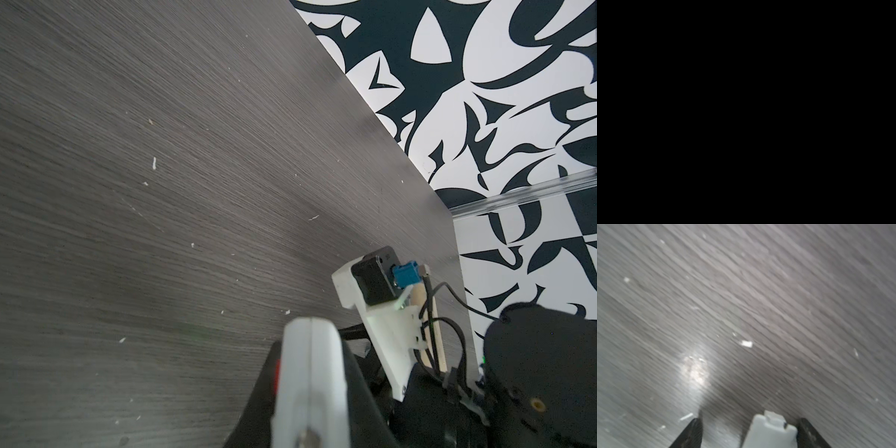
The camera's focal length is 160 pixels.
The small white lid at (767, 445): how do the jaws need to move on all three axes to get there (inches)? 0.5 right, then 0.5 down, then 0.1 back
